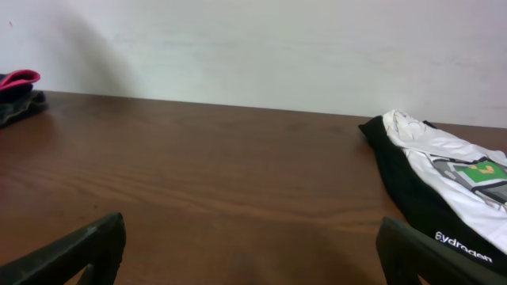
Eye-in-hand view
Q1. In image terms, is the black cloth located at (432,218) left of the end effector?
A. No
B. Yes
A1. A.

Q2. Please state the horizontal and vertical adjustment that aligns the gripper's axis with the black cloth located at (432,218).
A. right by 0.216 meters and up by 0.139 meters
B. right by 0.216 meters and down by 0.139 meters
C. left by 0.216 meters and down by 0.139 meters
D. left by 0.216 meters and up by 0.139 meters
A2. B.

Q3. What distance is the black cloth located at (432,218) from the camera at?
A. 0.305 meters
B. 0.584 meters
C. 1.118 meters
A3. A.

